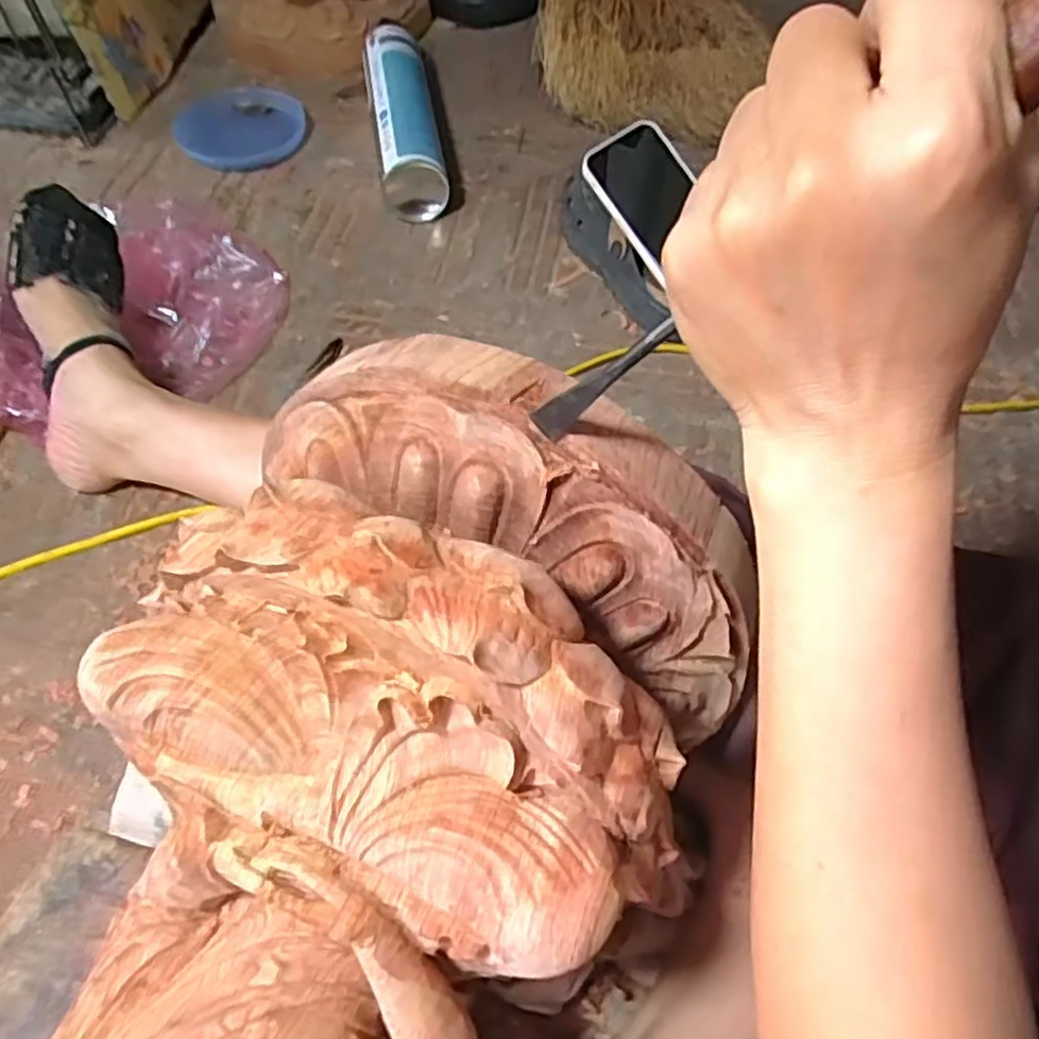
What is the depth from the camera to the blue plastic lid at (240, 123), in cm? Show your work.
Opposite edges: (177, 144), (306, 113)
Actual size parallel to the image plane ≈ 14.9 cm
Apparent size = √((306 − 177)² + (144 − 113)²) = 133 px
Focal length ≈ 730 px
Distance from the camera = focal length × actual size ÷ apparent size = 730 × 14.9 ÷ 133 = 81.8 cm
